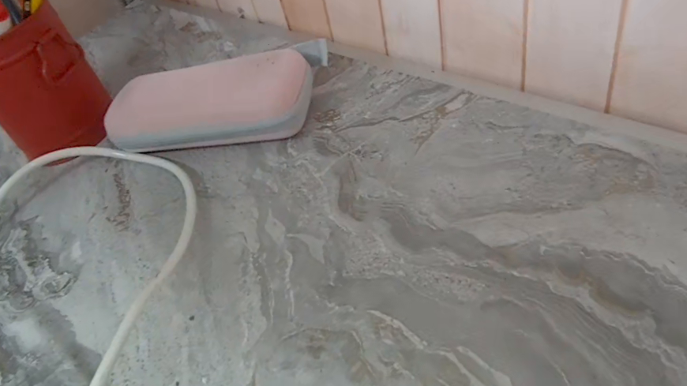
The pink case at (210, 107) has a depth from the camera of 43 centimetres.
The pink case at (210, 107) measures 7 centimetres across.
